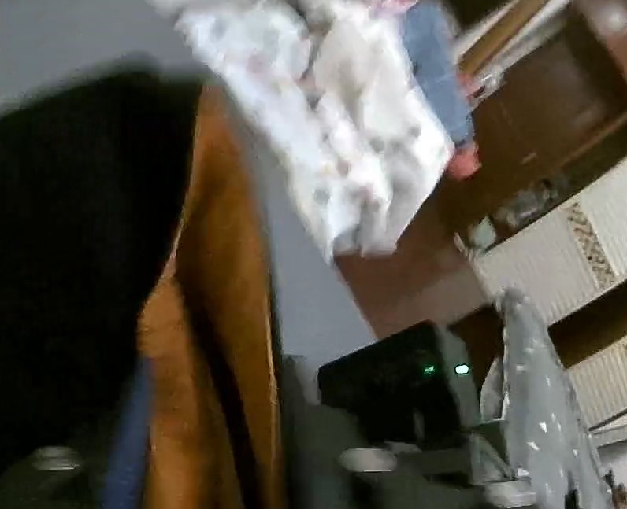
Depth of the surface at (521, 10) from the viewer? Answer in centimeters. Close to 190.2 centimeters.
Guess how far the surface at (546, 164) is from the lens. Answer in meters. It's 3.287 meters away.
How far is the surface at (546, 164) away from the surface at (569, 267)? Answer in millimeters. I get 762 millimeters.
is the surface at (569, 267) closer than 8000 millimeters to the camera yes
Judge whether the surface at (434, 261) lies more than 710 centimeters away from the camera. no
